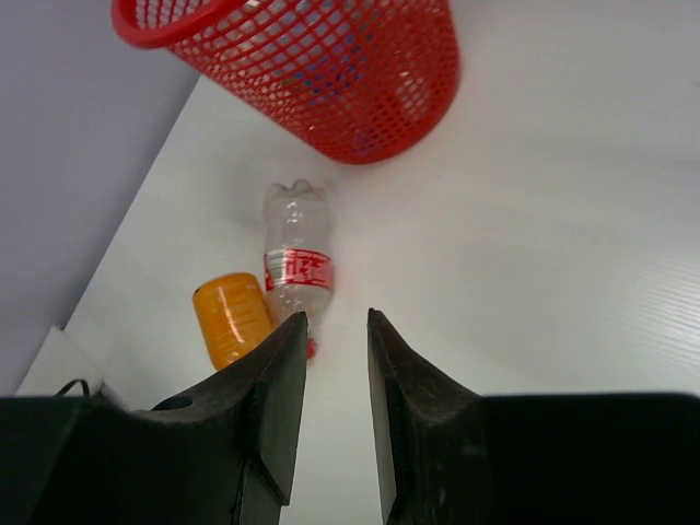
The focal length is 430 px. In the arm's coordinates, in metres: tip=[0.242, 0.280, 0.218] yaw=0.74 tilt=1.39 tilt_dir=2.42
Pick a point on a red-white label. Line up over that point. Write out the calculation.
Red-white label: at (288, 265)
Spot straight below the gripper: (492, 404)
Gap right in the picture ≈ -0.136 m
Gap up in the picture ≈ 0.117 m
Picture right, in the arm's axes = (cos(yaw), sin(yaw)) = (cos(0.74), sin(0.74)) = (0.738, 0.674)
Picture up, in the arm's axes = (-sin(yaw), cos(yaw)) = (-0.674, 0.738)
Move = gap right × picture right + gap up × picture up = -0.136 × (0.738, 0.674) + 0.117 × (-0.674, 0.738) = (-0.179, -0.005) m
Target = tip + move = (0.242, 0.280) + (-0.179, -0.005) = (0.063, 0.275) m
Distance to move = √((-0.179)² + (-0.005)²) = 0.179 m
Lined up to begin with (within 0.02 m)? 0.179 ≥ 0.02, so no
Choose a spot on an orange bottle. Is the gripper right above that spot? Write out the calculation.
Orange bottle: at (230, 303)
Spot straight below the gripper: (492, 404)
Gap right in the picture ≈ -0.196 m
Gap up in the picture ≈ 0.095 m
Picture right, in the arm's axes = (cos(yaw), sin(yaw)) = (cos(0.74), sin(0.74)) = (0.738, 0.674)
Picture up, in the arm's axes = (-sin(yaw), cos(yaw)) = (-0.674, 0.738)
Move = gap right × picture right + gap up × picture up = -0.196 × (0.738, 0.674) + 0.095 × (-0.674, 0.738) = (-0.209, -0.062) m
Target = tip + move = (0.242, 0.280) + (-0.209, -0.062) = (0.033, 0.218) m
Distance to move = √((-0.209)² + (-0.062)²) = 0.218 m
Lined up (within 0.02 m)? 0.218 ≥ 0.02, so no
